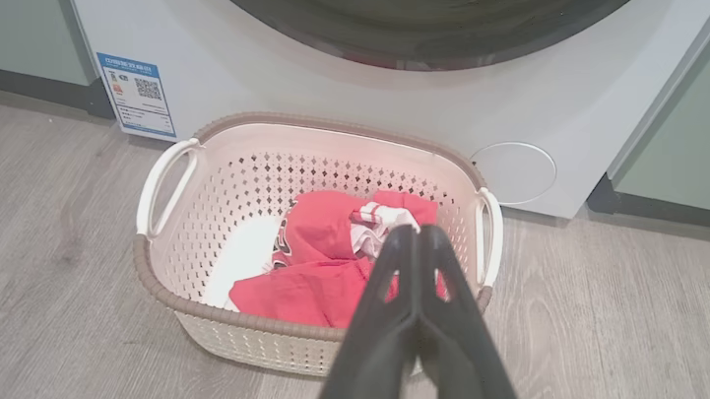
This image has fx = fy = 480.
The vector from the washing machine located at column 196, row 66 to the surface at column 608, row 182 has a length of 53 centimetres.
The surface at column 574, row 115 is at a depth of 51 centimetres.
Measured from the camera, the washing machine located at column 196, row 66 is 58 centimetres away.
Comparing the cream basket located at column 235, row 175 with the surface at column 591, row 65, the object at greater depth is the cream basket located at column 235, row 175.
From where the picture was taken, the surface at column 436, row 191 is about 55 centimetres away.
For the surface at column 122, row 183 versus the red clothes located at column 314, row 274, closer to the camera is the red clothes located at column 314, row 274.
